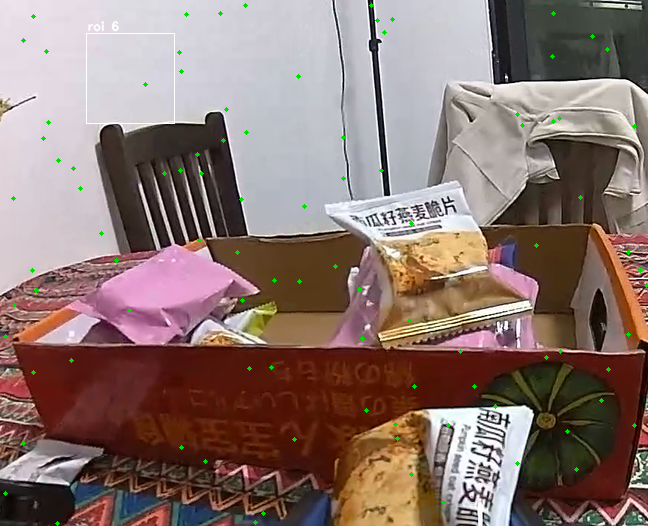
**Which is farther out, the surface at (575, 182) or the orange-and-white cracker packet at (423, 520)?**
Of the surface at (575, 182) and the orange-and-white cracker packet at (423, 520), the more remote from the camera is the surface at (575, 182).

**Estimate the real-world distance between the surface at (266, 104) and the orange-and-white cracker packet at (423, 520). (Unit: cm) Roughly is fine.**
Straight-line distance, the surface at (266, 104) to the orange-and-white cracker packet at (423, 520): 150 centimetres.

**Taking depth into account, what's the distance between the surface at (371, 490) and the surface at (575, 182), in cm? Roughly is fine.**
Taking depth into account, the surface at (371, 490) and the surface at (575, 182) are 114 centimetres apart.

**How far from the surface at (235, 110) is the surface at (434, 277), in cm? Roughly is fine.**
Between the surface at (434, 277) and the surface at (235, 110), the distance is 127 centimetres.

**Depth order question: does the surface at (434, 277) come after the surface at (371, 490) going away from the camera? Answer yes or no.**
Yes.

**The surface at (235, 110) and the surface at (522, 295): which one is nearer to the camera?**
Between the surface at (235, 110) and the surface at (522, 295), the one closer to the camera is the surface at (522, 295).

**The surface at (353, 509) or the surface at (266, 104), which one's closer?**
Between the surface at (266, 104) and the surface at (353, 509), the lens is nearest to the surface at (353, 509).

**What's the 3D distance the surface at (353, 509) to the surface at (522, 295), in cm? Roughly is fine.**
The segment joining the surface at (353, 509) and the surface at (522, 295) has a length of 13 centimetres.

